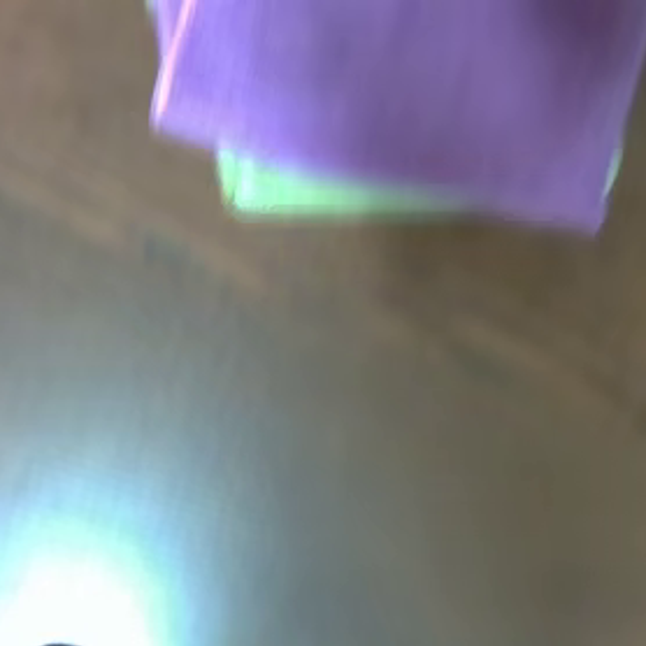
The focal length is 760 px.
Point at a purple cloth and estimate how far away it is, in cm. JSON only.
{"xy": [456, 96], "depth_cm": 25.8}
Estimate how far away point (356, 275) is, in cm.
31.2
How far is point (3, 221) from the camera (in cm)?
28.4
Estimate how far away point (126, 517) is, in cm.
30.3
